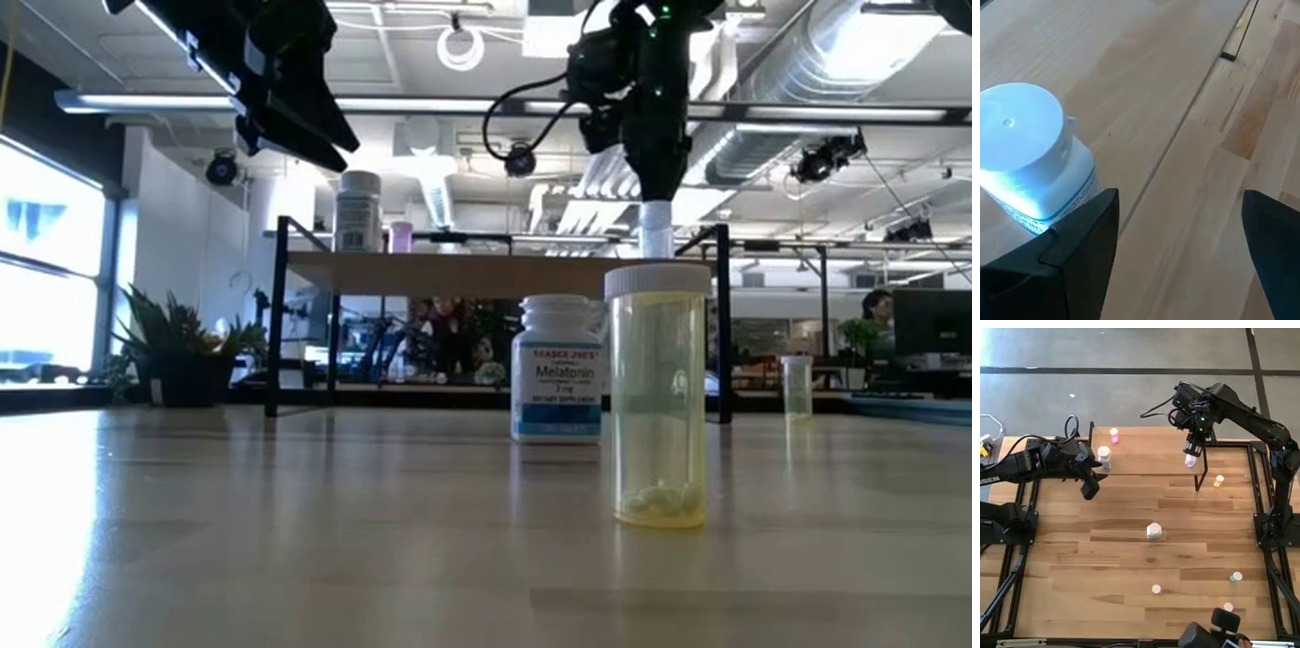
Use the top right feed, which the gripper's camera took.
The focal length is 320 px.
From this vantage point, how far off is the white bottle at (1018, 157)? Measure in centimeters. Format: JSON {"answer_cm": 10.6}
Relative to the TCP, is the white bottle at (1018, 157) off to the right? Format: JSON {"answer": false}
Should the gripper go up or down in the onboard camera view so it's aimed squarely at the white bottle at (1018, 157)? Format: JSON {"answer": "up"}
